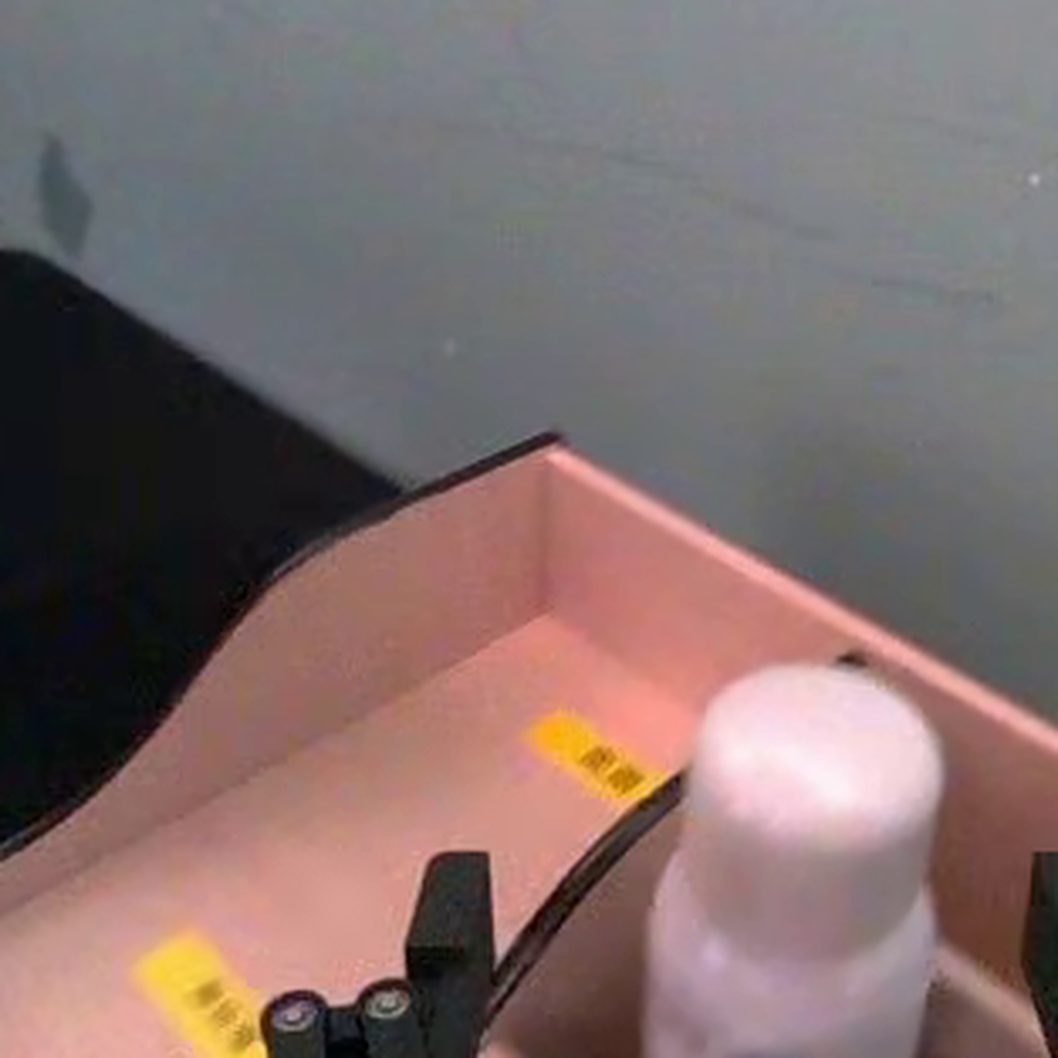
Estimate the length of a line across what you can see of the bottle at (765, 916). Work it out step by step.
Actual size ~ 4.2 cm
Edge pixels: (652, 910), (935, 926)
Size in the image = sqrt((935 - 652)**2 + (926 - 910)**2) = 283 px
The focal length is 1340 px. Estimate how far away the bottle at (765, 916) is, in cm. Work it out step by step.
Depth = focal length * actual size / size in the image = 1340 * 4.2 / 283 = 19.9 cm
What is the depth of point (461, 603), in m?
0.350
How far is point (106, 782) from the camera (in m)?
0.290
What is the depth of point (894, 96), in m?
0.347
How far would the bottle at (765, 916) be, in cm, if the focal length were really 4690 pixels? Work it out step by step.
Depth = focal length * actual size / size in the image = 4690 * 4.2 / 283 = 69.6 cm
